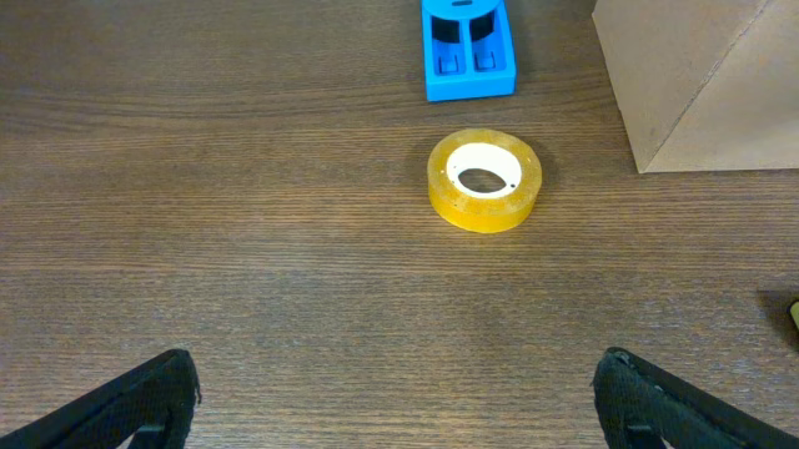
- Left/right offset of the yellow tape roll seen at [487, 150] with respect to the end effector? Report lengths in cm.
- 4.5 cm right.
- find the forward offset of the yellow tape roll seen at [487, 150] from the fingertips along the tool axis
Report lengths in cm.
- ~13.7 cm.
